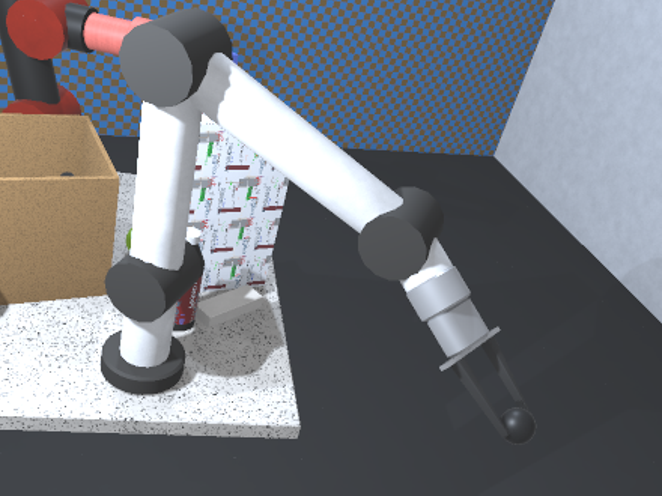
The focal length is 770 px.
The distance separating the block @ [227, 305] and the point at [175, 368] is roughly 0.19 meters.
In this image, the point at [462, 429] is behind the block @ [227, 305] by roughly 1.26 meters.
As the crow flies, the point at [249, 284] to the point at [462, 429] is 1.41 meters.
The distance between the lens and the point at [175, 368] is 1.13 meters.
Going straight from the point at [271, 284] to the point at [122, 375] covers 0.38 meters.
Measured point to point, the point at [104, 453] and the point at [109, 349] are 1.14 meters apart.
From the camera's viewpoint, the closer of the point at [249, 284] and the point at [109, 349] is the point at [109, 349].
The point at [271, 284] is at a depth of 1.42 meters.
